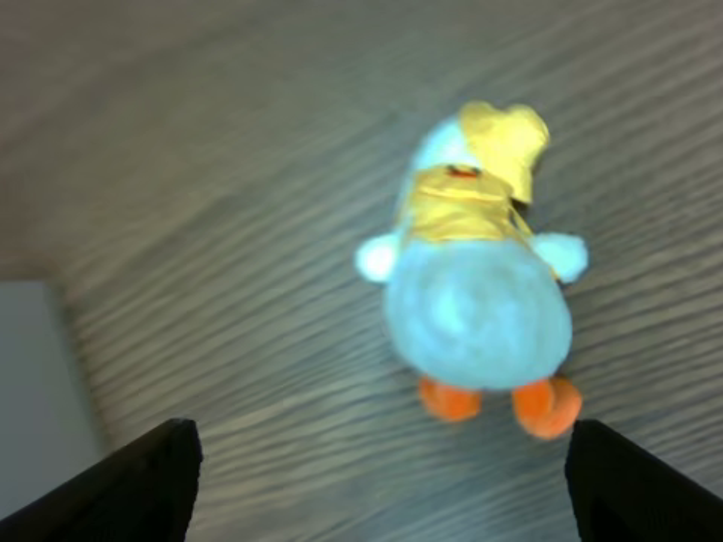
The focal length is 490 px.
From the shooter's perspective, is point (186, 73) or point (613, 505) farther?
point (186, 73)

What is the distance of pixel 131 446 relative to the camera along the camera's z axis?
0.262 feet

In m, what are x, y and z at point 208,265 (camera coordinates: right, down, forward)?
(-0.086, -0.003, 0.279)

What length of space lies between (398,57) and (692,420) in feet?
0.764

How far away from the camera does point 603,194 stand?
0.236 meters

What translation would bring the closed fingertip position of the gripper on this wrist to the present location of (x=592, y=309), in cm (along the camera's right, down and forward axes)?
(11.2, -1.6, 14.3)

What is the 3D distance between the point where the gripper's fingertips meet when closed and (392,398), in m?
0.167

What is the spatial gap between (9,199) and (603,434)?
0.350 meters

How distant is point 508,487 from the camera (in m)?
0.246

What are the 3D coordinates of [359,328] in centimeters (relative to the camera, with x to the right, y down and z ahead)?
(-0.1, 3.1, 26.1)

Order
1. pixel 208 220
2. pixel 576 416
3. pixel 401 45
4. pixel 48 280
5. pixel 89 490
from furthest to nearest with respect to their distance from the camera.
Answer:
pixel 48 280
pixel 208 220
pixel 401 45
pixel 576 416
pixel 89 490

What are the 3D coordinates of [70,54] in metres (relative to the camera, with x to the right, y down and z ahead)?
(-0.176, -0.131, 0.297)

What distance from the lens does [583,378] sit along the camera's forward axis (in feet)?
0.782

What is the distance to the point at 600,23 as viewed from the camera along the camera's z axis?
236 mm

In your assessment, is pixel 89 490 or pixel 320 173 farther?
pixel 320 173

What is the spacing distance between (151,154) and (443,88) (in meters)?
0.170

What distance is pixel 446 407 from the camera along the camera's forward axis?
221 mm

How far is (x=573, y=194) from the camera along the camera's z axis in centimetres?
23.9

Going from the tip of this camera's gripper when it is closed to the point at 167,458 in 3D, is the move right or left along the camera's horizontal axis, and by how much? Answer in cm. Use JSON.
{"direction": "left", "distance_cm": 3.6}

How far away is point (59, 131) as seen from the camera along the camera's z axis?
29.8 centimetres

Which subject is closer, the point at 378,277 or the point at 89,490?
the point at 89,490

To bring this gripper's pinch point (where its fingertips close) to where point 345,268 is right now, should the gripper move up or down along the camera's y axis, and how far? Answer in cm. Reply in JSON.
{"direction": "up", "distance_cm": 3.6}

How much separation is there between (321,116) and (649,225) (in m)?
0.176

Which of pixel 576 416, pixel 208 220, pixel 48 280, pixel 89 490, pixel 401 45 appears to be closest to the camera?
pixel 89 490

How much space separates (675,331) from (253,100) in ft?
0.817

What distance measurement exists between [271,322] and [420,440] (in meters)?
0.102

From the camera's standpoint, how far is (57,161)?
11.75 inches
